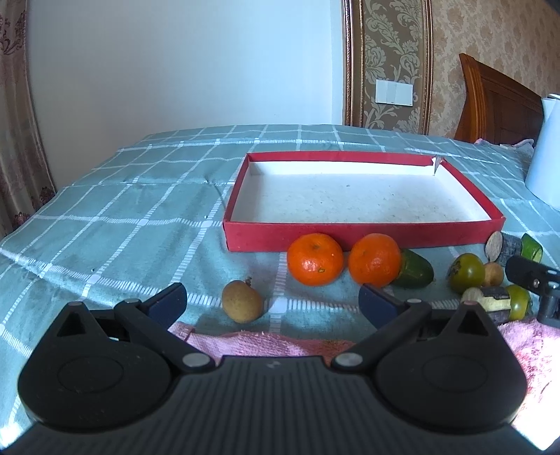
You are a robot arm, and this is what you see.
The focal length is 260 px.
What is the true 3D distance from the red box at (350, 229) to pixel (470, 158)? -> Best guess: 0.510 metres.
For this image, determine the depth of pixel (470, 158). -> The camera is 0.478 metres from pixel (470, 158).
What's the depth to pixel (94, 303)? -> 0.181 metres.
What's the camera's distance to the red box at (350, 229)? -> That's 0.214 metres.
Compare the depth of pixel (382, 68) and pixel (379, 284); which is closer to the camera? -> The closer one is pixel (379, 284).
